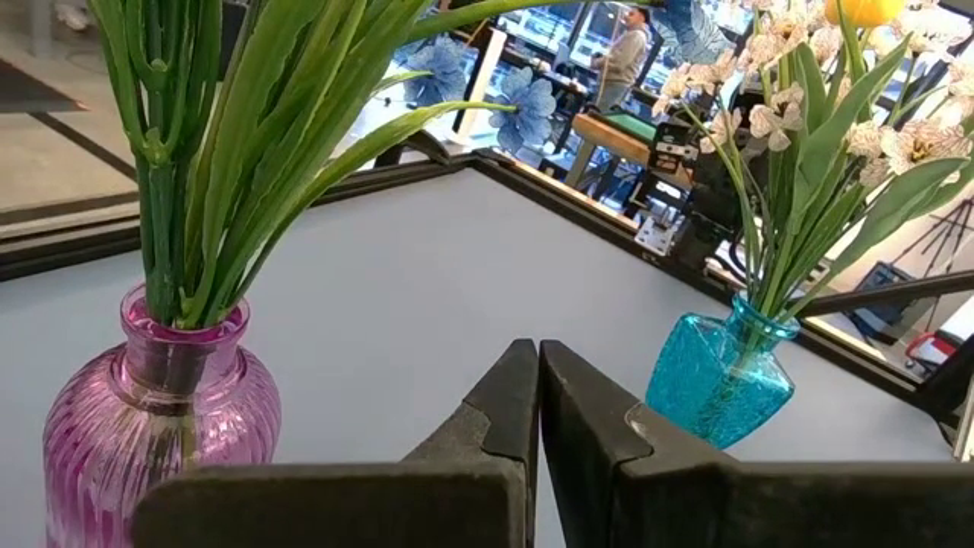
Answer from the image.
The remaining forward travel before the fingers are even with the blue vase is 19.3 cm.
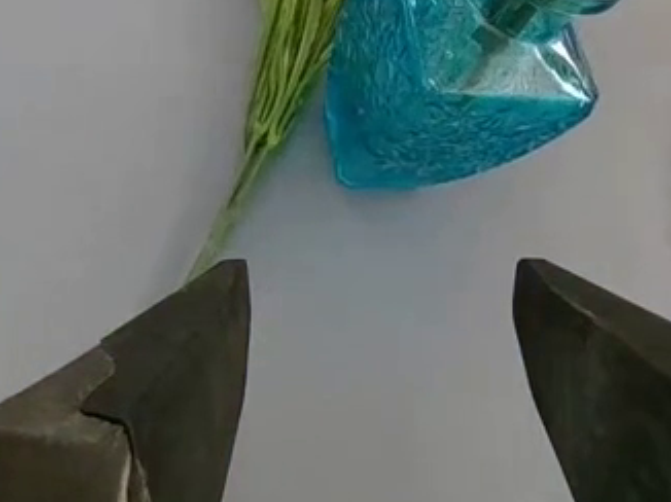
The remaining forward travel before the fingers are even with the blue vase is 9.8 cm.
